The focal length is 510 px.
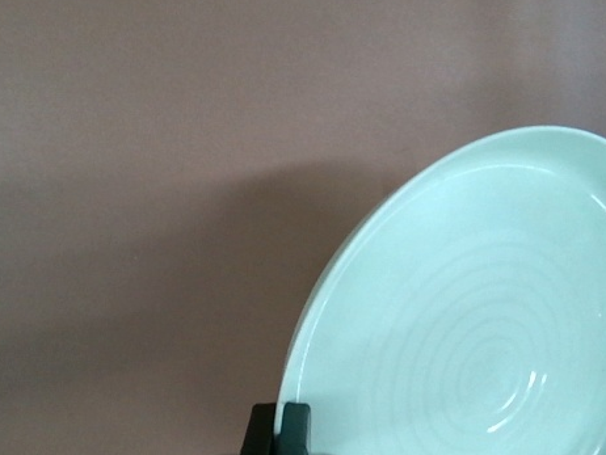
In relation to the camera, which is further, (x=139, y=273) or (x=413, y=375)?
(x=139, y=273)

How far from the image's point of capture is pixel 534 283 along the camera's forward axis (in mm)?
179

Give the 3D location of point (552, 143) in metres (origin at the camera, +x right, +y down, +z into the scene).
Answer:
(0.082, -0.027, 0.164)

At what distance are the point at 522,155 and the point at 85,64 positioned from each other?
22.7 cm

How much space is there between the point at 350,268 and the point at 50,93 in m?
0.211

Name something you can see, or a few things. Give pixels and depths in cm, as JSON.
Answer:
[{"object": "green plate", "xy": [505, 340], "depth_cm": 18.0}]

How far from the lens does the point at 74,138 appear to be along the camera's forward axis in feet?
0.921

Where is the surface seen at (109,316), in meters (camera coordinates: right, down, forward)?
(-0.115, 0.053, 0.301)

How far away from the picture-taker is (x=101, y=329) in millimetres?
302

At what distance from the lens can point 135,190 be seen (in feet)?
0.954

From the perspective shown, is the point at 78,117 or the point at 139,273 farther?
the point at 139,273

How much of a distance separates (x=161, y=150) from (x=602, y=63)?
0.920 feet

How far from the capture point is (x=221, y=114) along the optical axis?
0.291 metres

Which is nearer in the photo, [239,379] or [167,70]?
[167,70]

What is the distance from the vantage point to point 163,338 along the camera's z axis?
0.308 meters

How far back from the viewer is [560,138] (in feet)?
0.536

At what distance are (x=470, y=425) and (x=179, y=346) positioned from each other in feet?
0.615

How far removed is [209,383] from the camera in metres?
0.318
